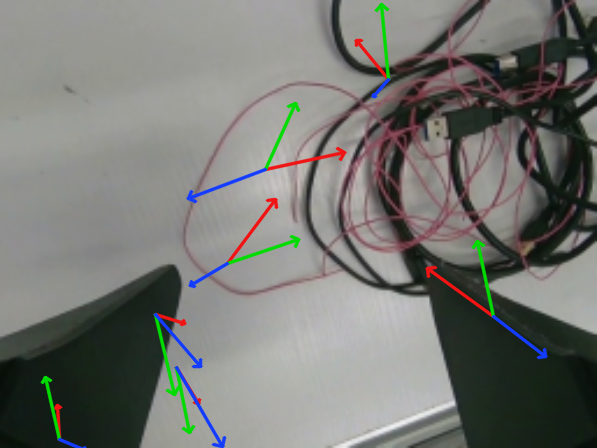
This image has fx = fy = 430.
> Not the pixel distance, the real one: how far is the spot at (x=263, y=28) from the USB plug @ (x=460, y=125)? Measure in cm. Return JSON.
{"result_cm": 13.3}
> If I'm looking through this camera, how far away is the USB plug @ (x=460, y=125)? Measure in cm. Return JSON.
{"result_cm": 24.1}
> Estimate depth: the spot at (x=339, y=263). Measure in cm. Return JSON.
{"result_cm": 28.1}
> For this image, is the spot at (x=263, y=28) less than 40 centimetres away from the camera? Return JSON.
{"result": true}
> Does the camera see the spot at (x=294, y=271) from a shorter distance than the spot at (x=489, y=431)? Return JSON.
{"result": false}
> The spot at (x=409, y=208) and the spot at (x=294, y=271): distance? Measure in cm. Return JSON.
{"result_cm": 8.9}
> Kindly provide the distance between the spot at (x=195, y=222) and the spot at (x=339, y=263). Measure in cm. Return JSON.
{"result_cm": 9.6}
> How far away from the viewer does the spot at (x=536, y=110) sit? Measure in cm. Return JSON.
{"result_cm": 28.0}
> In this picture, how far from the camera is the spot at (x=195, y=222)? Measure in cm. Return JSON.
{"result_cm": 27.0}
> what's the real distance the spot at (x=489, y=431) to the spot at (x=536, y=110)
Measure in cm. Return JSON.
{"result_cm": 24.5}
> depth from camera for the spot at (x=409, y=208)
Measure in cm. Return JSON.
{"result_cm": 29.0}
